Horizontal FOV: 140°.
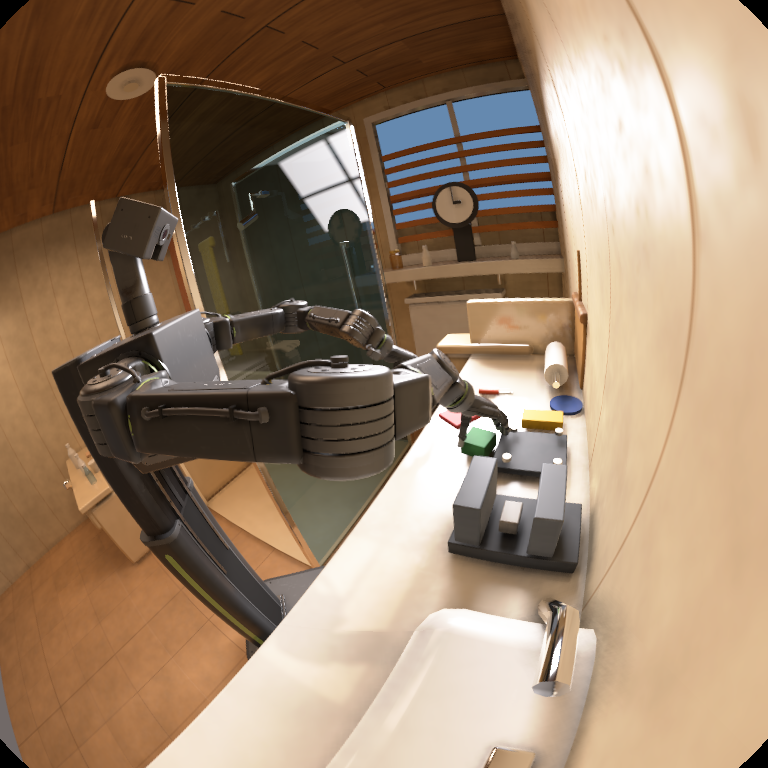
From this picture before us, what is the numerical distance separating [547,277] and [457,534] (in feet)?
6.361

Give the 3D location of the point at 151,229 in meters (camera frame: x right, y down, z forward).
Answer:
(-0.370, -0.246, 0.363)

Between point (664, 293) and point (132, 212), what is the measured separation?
67.5 cm

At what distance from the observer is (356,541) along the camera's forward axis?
49.4cm

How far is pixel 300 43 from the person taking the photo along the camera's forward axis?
34.66 inches

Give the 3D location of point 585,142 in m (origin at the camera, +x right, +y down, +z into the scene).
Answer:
(0.328, -0.393, 0.330)

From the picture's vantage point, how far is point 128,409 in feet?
0.812

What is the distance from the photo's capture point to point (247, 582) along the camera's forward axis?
0.747m

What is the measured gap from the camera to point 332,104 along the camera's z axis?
66.97 inches

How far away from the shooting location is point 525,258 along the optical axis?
1.551 meters

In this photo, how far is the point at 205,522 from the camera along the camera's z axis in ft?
2.187

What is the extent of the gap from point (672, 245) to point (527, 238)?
77.64 inches

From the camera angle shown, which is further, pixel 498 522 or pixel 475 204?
pixel 475 204

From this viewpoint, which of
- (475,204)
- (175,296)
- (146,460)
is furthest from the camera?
(175,296)

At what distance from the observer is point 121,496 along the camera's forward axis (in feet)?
1.465

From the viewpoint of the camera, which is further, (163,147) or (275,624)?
(275,624)

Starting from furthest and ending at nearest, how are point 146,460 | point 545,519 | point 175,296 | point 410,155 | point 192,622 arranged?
1. point 175,296
2. point 410,155
3. point 192,622
4. point 146,460
5. point 545,519

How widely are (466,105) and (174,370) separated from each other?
2.193m

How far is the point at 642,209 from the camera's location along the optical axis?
182 mm

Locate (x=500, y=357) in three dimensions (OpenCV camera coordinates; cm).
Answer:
(41.9, -9.5, 107.8)

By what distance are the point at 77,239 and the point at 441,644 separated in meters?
3.334

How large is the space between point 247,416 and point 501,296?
72.52 inches

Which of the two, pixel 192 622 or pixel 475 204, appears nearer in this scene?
pixel 192 622
